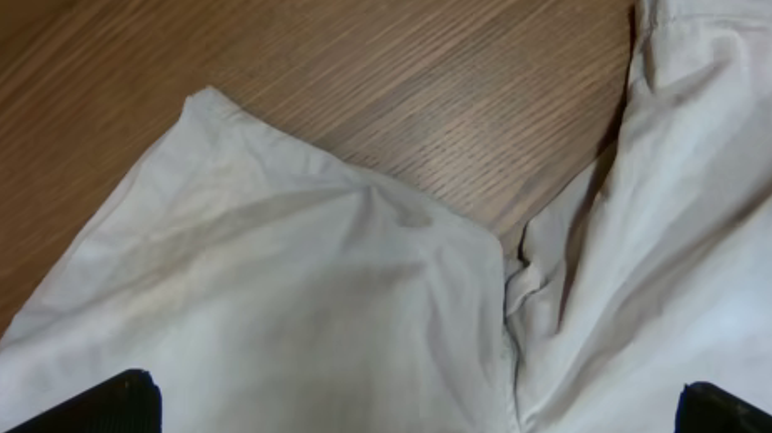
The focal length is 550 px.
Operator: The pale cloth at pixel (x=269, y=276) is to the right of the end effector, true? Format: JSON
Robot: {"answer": false}
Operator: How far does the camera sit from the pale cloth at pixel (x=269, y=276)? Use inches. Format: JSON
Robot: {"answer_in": 13.1}
